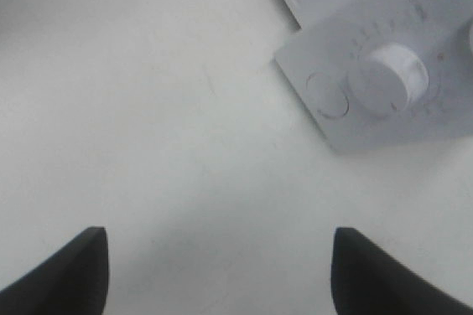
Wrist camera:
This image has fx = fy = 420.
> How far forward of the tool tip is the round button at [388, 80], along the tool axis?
108 mm
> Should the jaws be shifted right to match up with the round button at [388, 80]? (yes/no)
yes
